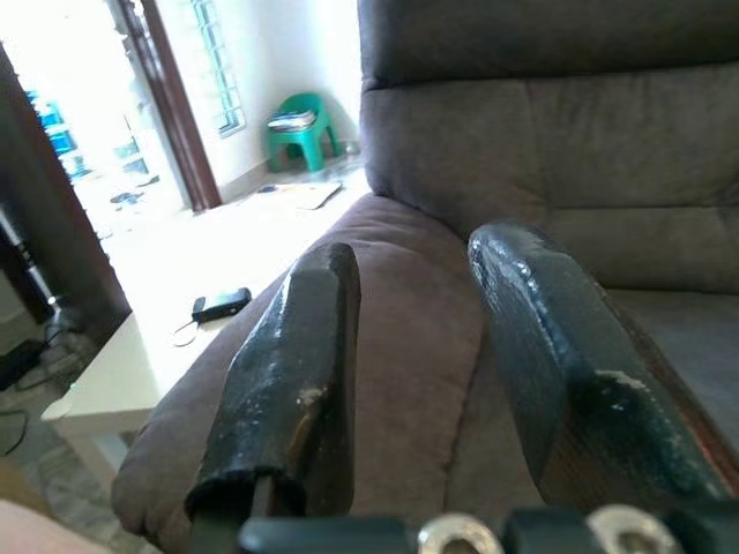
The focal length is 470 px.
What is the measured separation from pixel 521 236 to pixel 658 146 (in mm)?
690

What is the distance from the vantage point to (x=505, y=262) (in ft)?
0.25

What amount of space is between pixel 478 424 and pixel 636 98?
0.50 metres

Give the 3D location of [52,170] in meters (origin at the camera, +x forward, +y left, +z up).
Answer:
(0.891, 0.611, 0.196)

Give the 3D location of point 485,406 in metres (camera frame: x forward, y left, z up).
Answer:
(0.525, -0.133, -0.154)

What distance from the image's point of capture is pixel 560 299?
2.51 inches

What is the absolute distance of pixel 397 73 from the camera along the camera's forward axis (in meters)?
0.76

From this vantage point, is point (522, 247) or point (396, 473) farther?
point (396, 473)

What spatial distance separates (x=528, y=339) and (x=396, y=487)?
1.175ft

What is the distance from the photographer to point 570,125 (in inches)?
26.12

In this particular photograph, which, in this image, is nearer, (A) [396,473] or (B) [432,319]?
(A) [396,473]

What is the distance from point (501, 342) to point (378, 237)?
59.7 centimetres

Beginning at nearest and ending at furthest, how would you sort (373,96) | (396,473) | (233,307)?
(396,473) → (373,96) → (233,307)

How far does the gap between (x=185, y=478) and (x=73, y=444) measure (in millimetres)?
630

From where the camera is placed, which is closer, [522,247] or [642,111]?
[522,247]

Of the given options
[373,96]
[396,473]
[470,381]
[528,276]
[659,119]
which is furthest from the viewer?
[373,96]

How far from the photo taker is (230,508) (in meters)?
0.06

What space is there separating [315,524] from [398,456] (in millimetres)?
375

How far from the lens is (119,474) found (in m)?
0.39

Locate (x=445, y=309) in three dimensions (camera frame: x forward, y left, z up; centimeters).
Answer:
(58.6, -9.7, -4.9)

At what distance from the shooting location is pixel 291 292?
6.9 cm

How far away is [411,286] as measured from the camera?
1.913ft

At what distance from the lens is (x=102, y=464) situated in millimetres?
854
